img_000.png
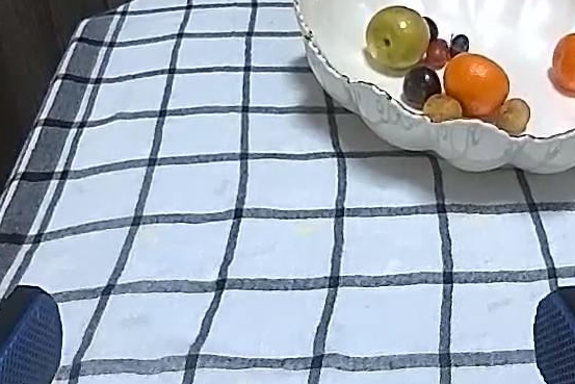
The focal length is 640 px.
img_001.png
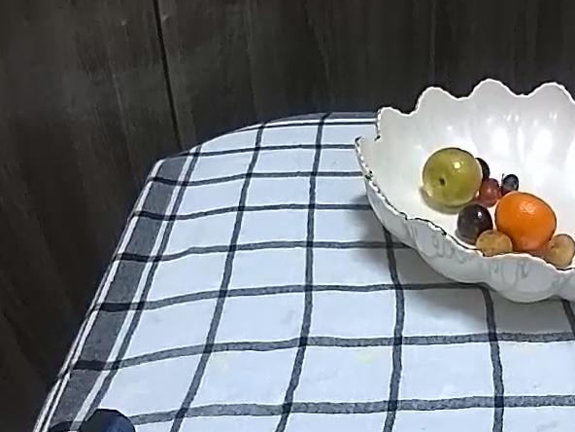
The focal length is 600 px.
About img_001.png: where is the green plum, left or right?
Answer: right
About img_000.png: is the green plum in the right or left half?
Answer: right
